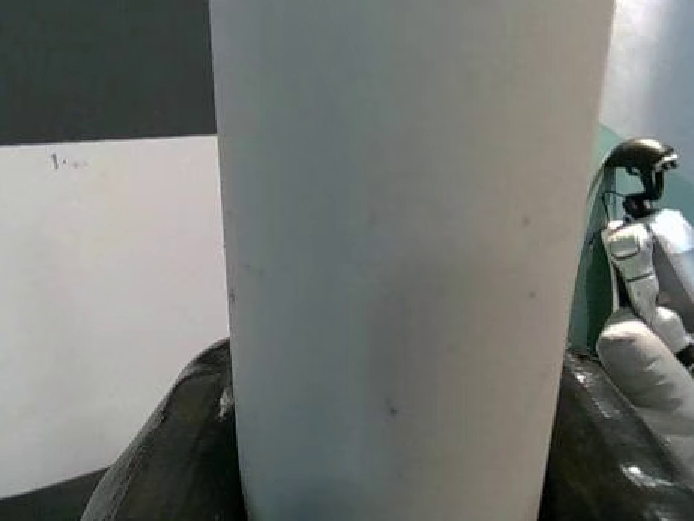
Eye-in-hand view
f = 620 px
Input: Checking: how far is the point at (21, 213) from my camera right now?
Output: about 53.5 cm
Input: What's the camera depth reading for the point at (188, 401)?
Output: about 6.9 cm
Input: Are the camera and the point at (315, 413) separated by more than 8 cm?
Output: no
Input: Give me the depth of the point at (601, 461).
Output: about 6.2 cm
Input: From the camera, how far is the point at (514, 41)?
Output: about 5.4 cm
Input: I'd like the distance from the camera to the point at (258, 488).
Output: about 6.1 cm
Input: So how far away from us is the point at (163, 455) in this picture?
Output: about 6.1 cm
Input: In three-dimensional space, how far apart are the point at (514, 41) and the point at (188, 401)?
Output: about 5.0 cm
